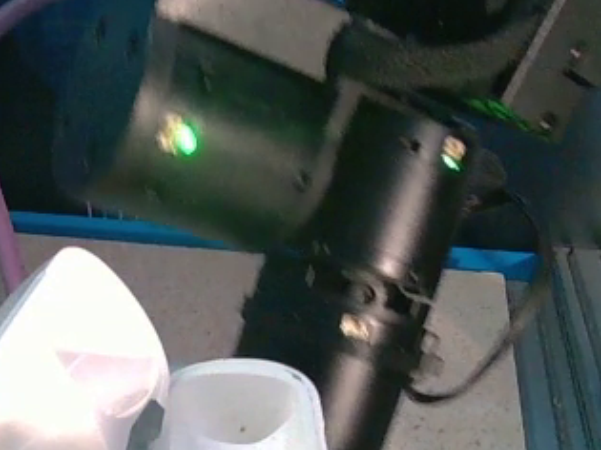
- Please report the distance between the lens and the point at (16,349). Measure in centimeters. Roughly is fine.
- approx. 7 cm
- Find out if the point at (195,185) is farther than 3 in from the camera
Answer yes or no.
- yes
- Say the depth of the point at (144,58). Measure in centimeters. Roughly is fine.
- approx. 17 cm
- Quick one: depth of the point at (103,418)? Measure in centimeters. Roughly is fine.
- approx. 7 cm
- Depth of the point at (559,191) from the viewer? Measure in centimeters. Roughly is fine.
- approx. 71 cm
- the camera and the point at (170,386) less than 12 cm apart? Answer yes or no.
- yes
